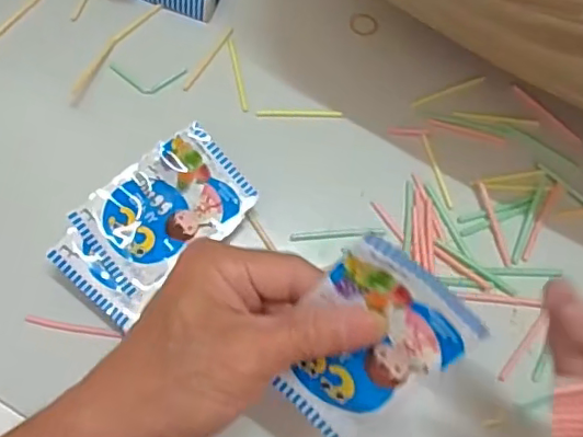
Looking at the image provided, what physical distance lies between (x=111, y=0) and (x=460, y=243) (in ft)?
1.037

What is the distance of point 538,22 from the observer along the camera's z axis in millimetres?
329

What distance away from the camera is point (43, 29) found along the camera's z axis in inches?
17.80

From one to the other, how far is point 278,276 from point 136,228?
14.0 cm

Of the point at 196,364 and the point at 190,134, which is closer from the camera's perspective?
the point at 196,364

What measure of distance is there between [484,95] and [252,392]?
306 mm

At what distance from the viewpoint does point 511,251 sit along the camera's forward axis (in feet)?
1.401

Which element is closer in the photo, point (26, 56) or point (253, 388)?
point (253, 388)

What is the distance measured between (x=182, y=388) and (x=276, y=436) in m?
0.142

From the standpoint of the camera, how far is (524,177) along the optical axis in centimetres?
44.4

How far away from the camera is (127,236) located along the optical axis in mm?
386

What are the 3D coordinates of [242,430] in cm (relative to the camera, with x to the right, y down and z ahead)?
(-3.0, 12.6, 38.1)

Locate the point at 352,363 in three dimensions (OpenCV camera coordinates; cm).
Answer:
(2.8, 6.7, 29.7)

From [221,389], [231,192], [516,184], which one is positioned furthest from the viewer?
[516,184]

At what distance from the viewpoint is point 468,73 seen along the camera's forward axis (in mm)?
462

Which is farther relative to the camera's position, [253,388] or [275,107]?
[275,107]

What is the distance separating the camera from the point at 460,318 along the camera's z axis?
0.265m

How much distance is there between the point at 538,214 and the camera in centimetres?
43.1

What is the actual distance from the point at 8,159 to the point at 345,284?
31.2cm

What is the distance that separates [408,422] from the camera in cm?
38.4

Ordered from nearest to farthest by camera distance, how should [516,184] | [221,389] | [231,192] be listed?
[221,389] → [231,192] → [516,184]

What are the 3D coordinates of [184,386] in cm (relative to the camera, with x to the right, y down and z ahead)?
(-4.4, 6.8, 25.8)
